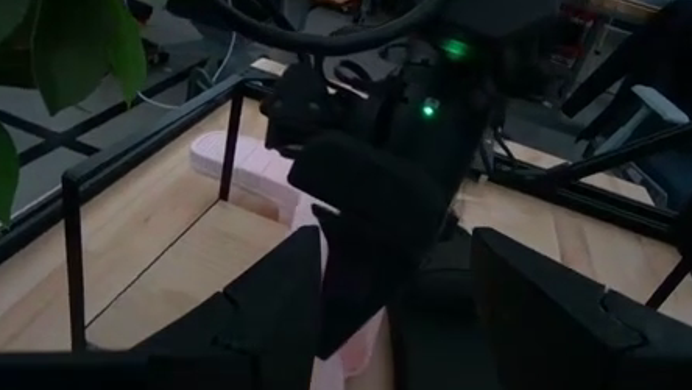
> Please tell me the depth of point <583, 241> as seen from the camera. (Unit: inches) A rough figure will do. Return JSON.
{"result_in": 28}
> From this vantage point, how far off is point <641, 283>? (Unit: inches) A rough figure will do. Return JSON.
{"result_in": 26}
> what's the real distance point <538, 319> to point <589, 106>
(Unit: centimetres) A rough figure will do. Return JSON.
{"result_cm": 261}
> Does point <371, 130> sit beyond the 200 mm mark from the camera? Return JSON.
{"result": true}
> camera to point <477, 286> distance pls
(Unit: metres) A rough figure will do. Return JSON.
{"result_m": 0.10}
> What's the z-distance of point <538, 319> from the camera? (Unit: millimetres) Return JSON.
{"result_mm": 76}
